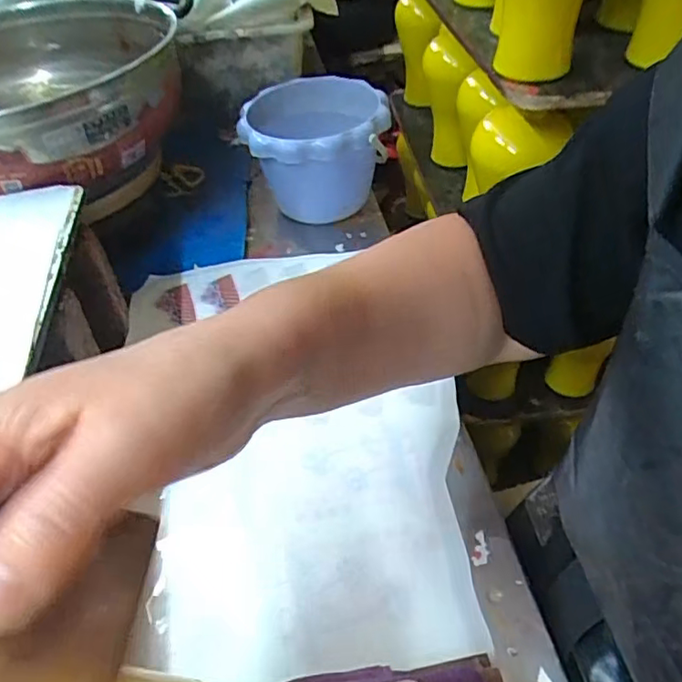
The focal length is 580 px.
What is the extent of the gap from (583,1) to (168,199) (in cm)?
47.4

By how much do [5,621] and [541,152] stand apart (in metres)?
0.606

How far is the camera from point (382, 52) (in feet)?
8.476

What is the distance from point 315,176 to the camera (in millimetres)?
596

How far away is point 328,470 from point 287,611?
10.2cm

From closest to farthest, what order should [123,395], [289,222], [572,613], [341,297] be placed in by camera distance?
[123,395] → [341,297] → [572,613] → [289,222]

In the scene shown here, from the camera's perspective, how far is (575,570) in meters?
0.338

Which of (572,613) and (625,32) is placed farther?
(625,32)

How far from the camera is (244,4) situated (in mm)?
769

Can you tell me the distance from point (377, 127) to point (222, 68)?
0.315 metres

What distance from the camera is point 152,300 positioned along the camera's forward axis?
1.888 ft

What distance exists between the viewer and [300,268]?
61.2cm

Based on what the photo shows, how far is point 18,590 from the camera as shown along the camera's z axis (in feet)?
0.492

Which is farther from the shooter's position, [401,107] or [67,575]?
[401,107]

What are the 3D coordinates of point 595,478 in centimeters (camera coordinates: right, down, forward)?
(11.6, 6.2, 26.6)

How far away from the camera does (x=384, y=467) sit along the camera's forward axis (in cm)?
42.9

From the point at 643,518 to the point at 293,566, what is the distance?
0.224 metres

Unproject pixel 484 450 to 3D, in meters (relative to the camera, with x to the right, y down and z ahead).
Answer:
(0.225, 0.172, 0.918)

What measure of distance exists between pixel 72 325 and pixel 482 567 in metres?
0.322

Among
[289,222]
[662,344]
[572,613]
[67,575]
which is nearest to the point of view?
[67,575]

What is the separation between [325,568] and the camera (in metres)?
0.377

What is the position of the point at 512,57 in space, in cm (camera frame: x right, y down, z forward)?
(15.9, -26.1, 54.0)
